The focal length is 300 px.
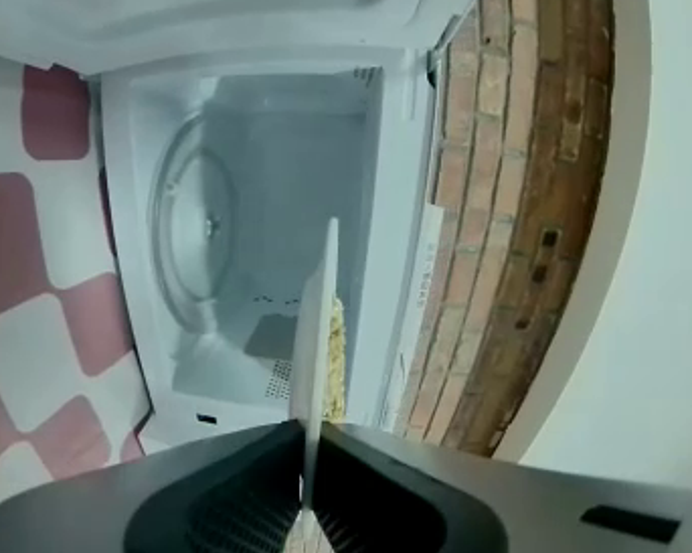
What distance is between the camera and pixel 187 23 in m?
0.124

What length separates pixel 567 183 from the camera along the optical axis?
532 mm

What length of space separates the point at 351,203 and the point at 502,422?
71.7 cm

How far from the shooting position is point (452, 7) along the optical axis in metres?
0.110

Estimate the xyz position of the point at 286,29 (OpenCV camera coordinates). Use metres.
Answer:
(-0.029, -0.136, 0.139)

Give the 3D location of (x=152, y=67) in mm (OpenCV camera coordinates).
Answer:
(-128, -145, 159)

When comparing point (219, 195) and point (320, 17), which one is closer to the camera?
point (320, 17)

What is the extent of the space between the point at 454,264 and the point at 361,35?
505mm

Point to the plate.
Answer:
(316, 329)

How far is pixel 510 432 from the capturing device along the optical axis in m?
0.687

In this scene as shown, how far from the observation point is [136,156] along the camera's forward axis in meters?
0.187

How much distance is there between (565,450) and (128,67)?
0.994m

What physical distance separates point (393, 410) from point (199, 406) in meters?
0.183

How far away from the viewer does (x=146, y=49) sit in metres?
0.140

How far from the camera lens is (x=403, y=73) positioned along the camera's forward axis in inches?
6.46

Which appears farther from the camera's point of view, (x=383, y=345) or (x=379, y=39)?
(x=383, y=345)

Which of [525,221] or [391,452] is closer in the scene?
[391,452]

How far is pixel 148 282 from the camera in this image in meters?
0.226
